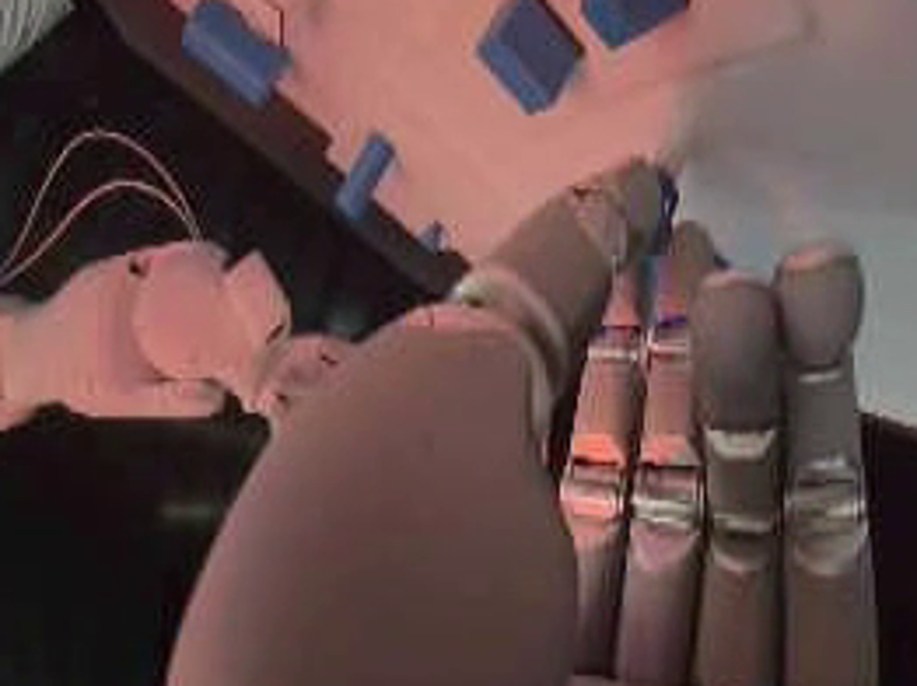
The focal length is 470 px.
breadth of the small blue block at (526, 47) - 2.0 centimetres
